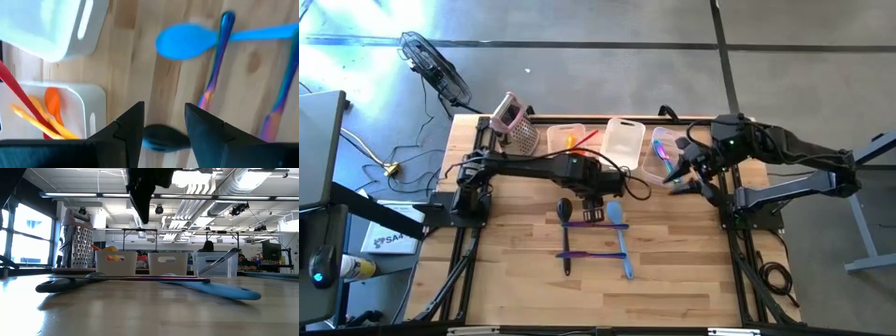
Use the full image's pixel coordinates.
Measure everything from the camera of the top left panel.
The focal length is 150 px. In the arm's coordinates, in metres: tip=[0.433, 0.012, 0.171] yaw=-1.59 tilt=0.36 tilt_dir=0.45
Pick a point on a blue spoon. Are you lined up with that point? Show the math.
Blue spoon: at (187, 41)
Spot straight below the gripper: (171, 93)
Error right in the picture ≈ 0.024 m
Error up in the picture ≈ 0.085 m
Picture right, in the arm's axes = (cos(yaw), sin(yaw)) = (cos(-1.59), sin(-1.59)) = (-0.019, -1.000)
Picture up, in the arm's axes = (-sin(yaw), cos(yaw)) = (1.000, -0.019)
Move = error right × picture right + error up × picture up = 0.024 × (-0.019, -1.000) + 0.085 × (1.000, -0.019) = (0.085, -0.026) m
New position = tip + move = (0.433, 0.012) + (0.085, -0.026) = (0.518, -0.014) m
Length of the move = √(0.085² + (-0.026)²) = 0.089 m
Lined up (within 0.02 m)? 0.089 ≥ 0.02, so no
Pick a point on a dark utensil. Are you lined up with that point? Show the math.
Dark utensil: at (163, 138)
Spot straight below the gripper: (171, 93)
Error right in the picture ≈ -0.014 m
Error up in the picture ≈ -0.077 m
Picture right, in the arm's axes = (cos(yaw), sin(yaw)) = (cos(-1.59), sin(-1.59)) = (-0.019, -1.000)
Picture up, in the arm's axes = (-sin(yaw), cos(yaw)) = (1.000, -0.019)
Move = error right × picture right + error up × picture up = -0.014 × (-0.019, -1.000) + (-0.077) × (1.000, -0.019) = (-0.077, 0.015) m
New position = tip + move = (0.433, 0.012) + (-0.077, 0.015) = (0.356, 0.027) m
Length of the move = √((-0.077)² + 0.015²) = 0.078 m
Lined up (within 0.02 m)? 0.078 ≥ 0.02, so no
